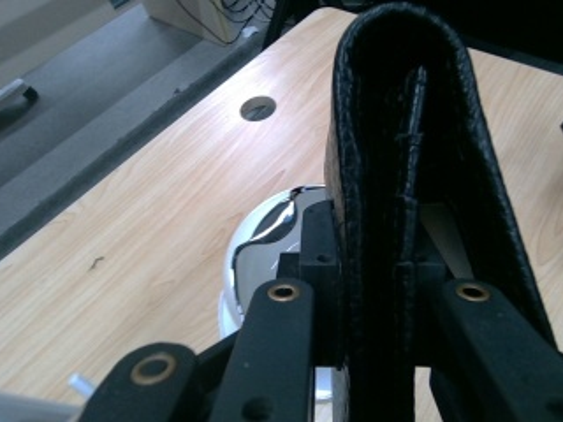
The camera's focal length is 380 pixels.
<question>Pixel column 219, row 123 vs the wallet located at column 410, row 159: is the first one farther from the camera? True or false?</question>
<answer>true</answer>
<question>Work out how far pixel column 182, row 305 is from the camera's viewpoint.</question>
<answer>0.378 metres</answer>
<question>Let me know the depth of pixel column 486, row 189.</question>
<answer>0.082 metres</answer>
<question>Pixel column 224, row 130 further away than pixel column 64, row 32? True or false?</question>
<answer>false</answer>
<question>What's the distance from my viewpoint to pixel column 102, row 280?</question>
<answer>0.413 metres</answer>
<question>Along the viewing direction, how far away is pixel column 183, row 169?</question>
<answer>0.480 metres</answer>
